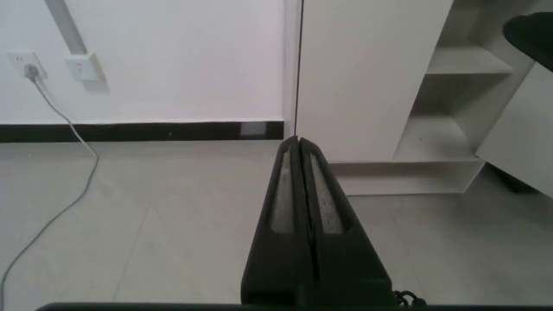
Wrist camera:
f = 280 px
How far is pixel [109, 129] located from pixel [112, 115]? Give it in inches.
=> 2.1 in
Figure out whether pixel [109, 129] or pixel [382, 129] is nearer the camera.
=> pixel [382, 129]
Distance between pixel [258, 49] and pixel [180, 81] please
Give it in inches.
=> 10.2 in
which of pixel [180, 81] and pixel [55, 269] does the camera see from farther away
=> pixel [180, 81]
I'm wondering how far pixel [382, 129] is from pixel [55, 269]. Give it in inches.
=> 32.8 in
Seen from the camera, which is farther off, pixel [195, 243] or pixel [112, 115]?
=> pixel [112, 115]
Please report the distance between the lens and pixel [258, 49]. Give it in inches.
=> 31.7 in
